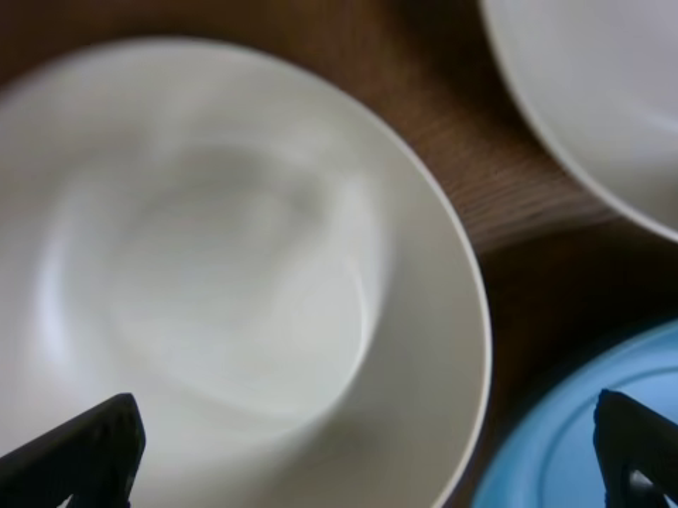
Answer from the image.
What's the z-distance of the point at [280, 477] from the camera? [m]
Around 0.214 m.
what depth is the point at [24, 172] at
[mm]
170 mm, roughly.
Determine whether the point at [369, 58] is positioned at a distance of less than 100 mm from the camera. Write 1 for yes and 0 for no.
0
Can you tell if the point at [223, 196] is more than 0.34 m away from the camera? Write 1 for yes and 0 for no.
0
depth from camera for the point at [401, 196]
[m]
The point at [401, 196] sits about 0.184 m away.
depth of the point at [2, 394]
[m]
I'd say 0.187 m.
